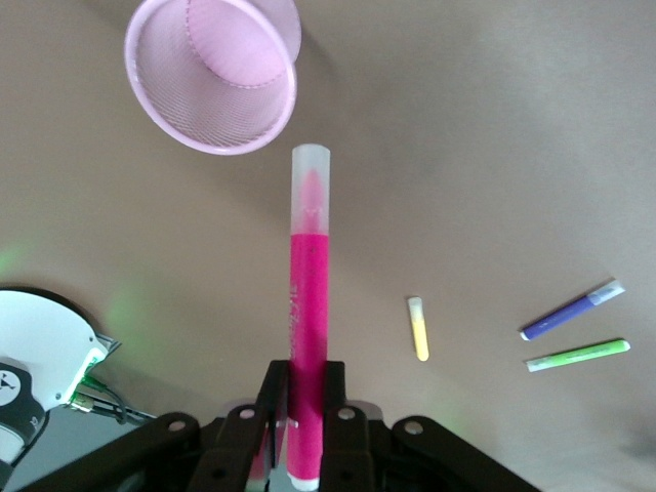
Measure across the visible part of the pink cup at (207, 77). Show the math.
True size ≈ 9.1 cm
Edges: (128, 77), (295, 77)
Size in the image = 295 - 128 = 167 px
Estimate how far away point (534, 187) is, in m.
0.37
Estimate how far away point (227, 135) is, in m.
0.25
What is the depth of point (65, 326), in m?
0.49
